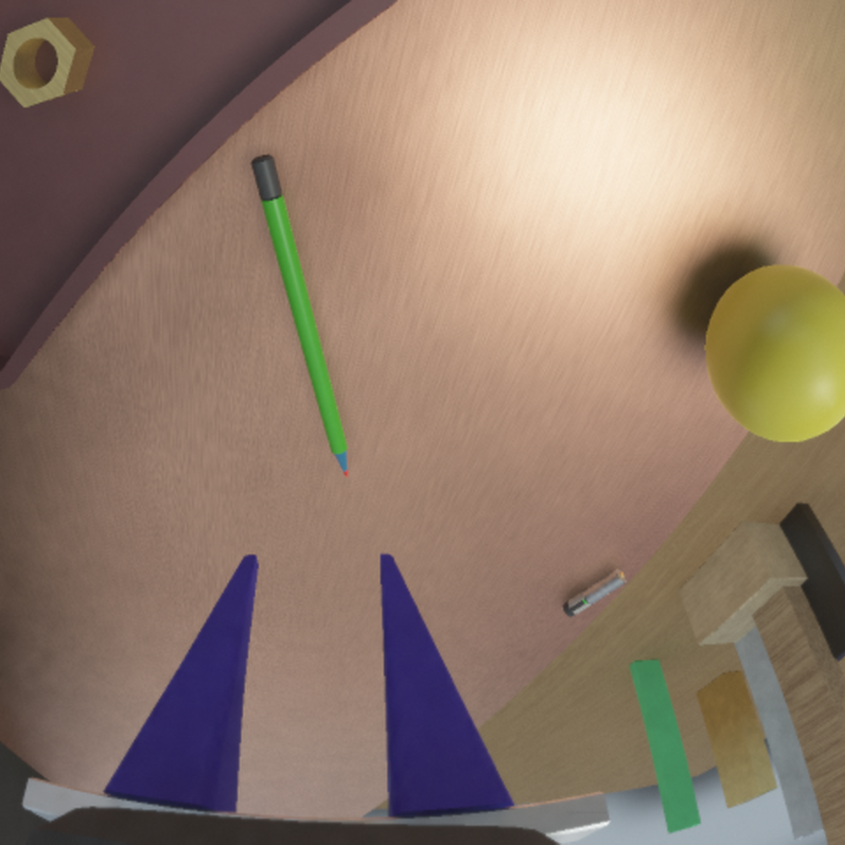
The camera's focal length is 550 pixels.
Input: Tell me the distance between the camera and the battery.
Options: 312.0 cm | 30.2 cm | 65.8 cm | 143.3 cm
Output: 30.2 cm
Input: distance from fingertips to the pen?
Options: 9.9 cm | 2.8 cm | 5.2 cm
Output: 9.9 cm
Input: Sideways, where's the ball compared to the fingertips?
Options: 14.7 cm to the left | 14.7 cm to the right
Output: 14.7 cm to the right
